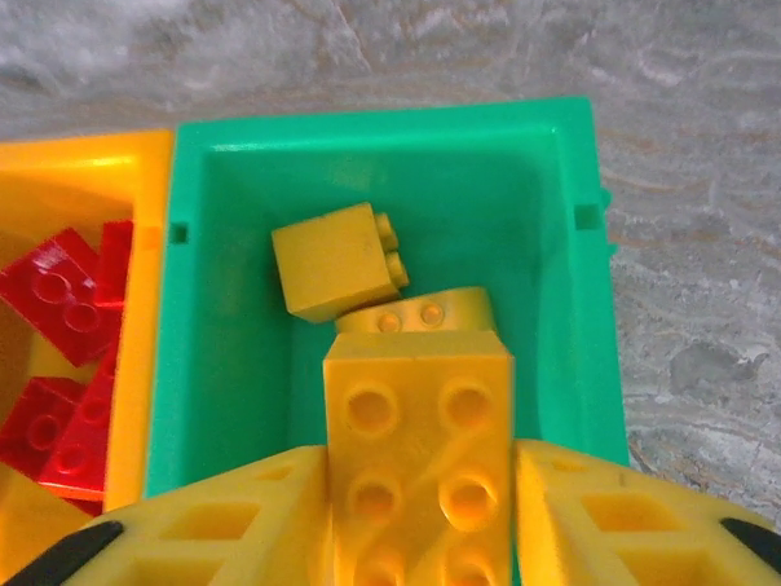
Operator: Which half of the photo would you search to find the part of the yellow bin near 82,184, right or left?
Robot: Left
Operator: If the red lego near 117,239 were pushed sideways until it fit snugly against the yellow lego near 340,265, which way would it travel in the photo, right or left?
Robot: Right
Operator: From the camera's view, would pushing the yellow lego near 340,265 on its left side make it slide toward the red lego near 117,239?
Robot: No
